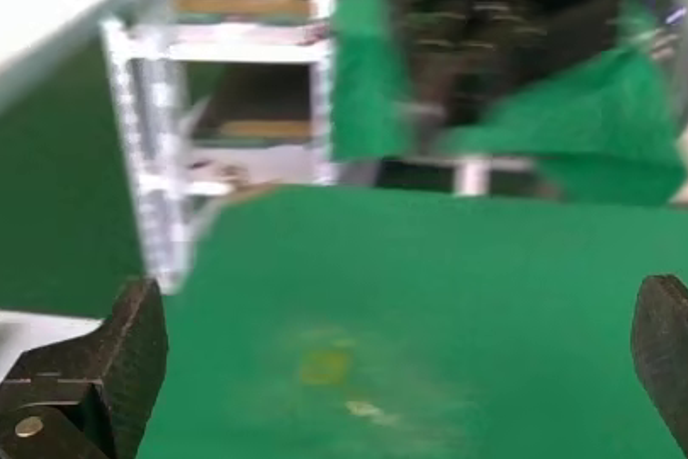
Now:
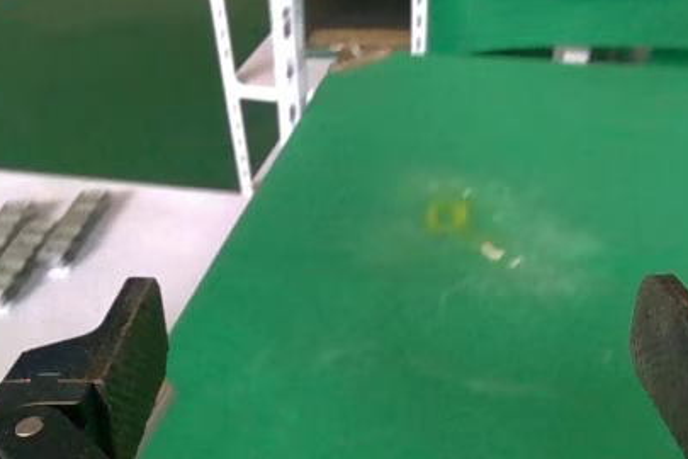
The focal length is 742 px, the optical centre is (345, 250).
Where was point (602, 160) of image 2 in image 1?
[473, 303]
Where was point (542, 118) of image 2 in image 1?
[420, 256]
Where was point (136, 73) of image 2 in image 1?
[50, 154]
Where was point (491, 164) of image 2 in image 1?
[369, 309]
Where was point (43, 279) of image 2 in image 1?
out of view
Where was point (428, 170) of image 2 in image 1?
[308, 318]
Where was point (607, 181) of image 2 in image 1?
[476, 326]
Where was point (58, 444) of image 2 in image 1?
on the gripper
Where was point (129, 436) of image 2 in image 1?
on the gripper
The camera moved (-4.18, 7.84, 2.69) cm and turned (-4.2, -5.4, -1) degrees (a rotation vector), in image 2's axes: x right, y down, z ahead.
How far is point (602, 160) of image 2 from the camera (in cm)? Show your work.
Same point in image 1: (473, 303)
Lens distortion: small
Without the rotation = (473, 303) rotated by (4.2, 5.4, 1) degrees = (546, 252)
Parallax in y = 252 - 160 = 92 px
Pixels from centre = 252 - 250 = 2 px
Depth = (focal length · move down - pixels from centre · move ahead) / parallax = (742 · 7.84 - 2 · 2.69) / 92 = (5817.28 - 5.38) / 92 = 5811.9 / 92 = 63.2 cm
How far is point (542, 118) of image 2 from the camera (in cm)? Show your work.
Same point in image 1: (420, 256)
Lens distortion: small
Without the rotation = (420, 256) rotated by (4.2, 5.4, 1) degrees = (492, 203)
Parallax in y = 203 - 118 = 85 px
Pixels from centre = 203 - 250 = -47 px
Depth = (focal length · move down - pixels from centre · move ahead) / parallax = (742 · 7.84 - (-47) · 2.69) / 85 = (5817.28 - (-126.43)) / 85 = 5943.71 / 85 = 69.9 cm
